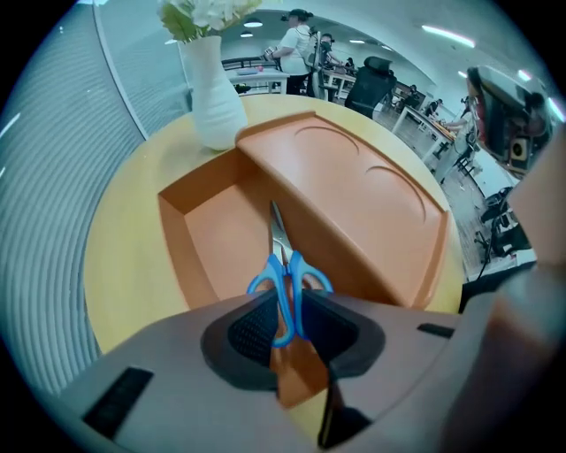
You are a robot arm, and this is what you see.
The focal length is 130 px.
### The box near (177, 232): less than 0.05 m from camera?
No.

### Distance of the lid near (355, 199) from the lens? (in meters)
0.110 m.

### distance from camera to the spot at (350, 146)? (in meters)
0.145 m.

